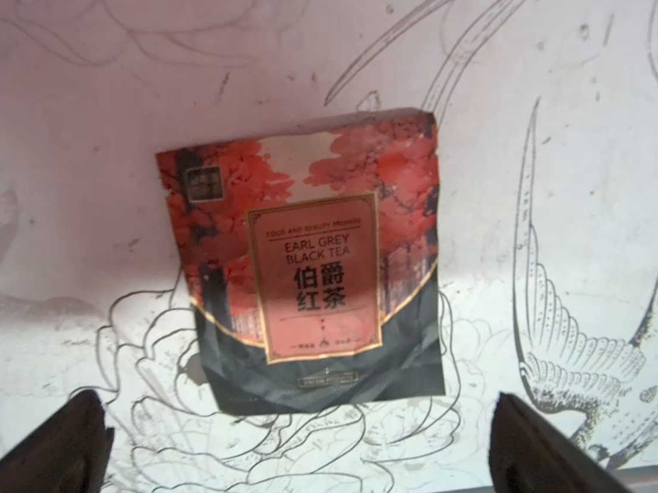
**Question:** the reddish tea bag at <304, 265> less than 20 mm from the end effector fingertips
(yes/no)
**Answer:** No.

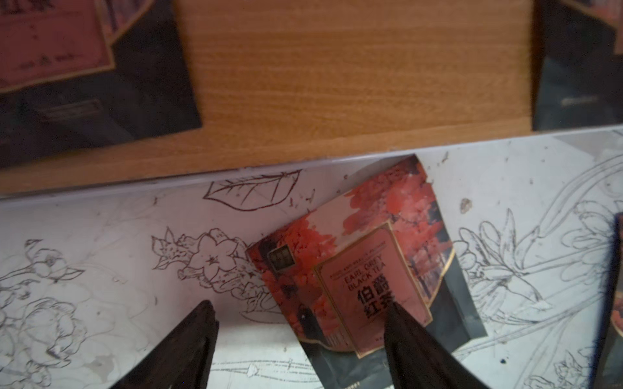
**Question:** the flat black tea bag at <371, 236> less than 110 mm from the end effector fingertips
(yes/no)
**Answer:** Yes.

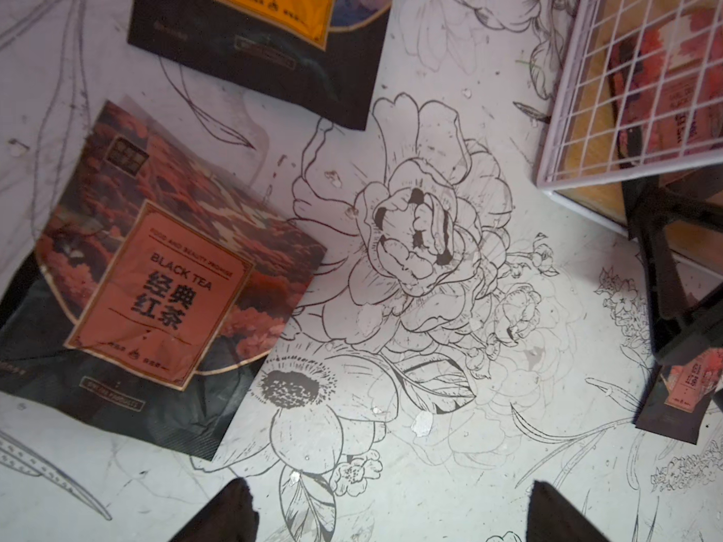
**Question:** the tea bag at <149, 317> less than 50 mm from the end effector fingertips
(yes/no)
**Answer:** No.

